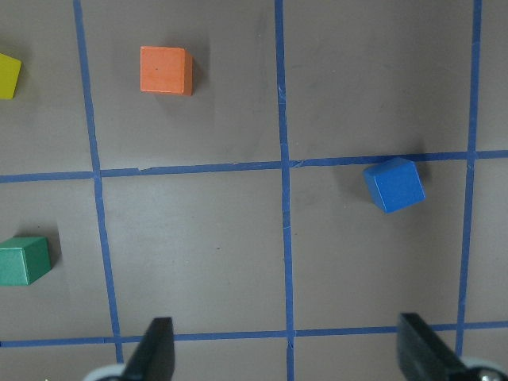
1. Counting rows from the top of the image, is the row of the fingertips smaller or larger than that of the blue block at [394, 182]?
Larger.
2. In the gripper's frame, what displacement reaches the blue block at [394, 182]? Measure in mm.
right: 146, up: 37, forward: 270
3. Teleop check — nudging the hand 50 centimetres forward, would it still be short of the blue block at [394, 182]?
No.
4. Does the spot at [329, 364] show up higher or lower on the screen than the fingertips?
Lower.
